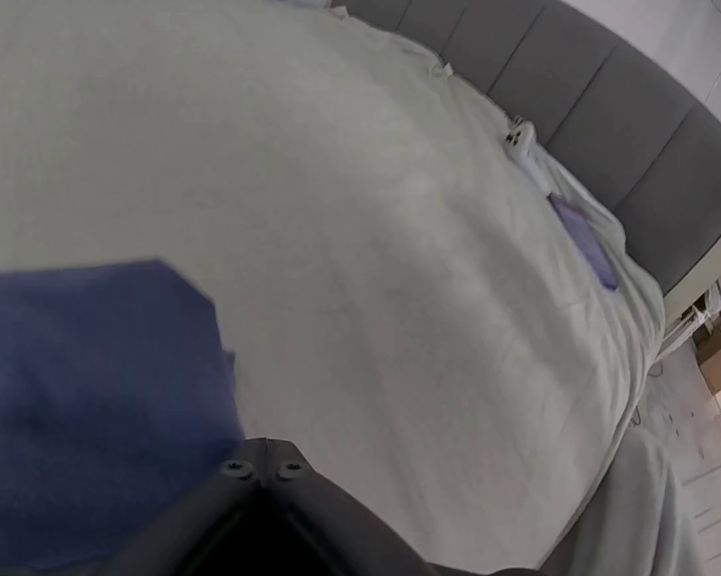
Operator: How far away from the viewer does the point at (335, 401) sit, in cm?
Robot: Looks like 16.2 cm.
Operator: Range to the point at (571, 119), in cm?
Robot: I'd say 55.9 cm.
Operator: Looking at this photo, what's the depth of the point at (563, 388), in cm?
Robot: Around 26.6 cm.
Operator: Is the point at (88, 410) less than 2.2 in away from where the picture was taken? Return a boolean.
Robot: false
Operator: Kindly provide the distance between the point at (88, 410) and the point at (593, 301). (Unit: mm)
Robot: Around 465 mm.
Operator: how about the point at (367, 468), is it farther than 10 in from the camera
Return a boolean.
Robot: false
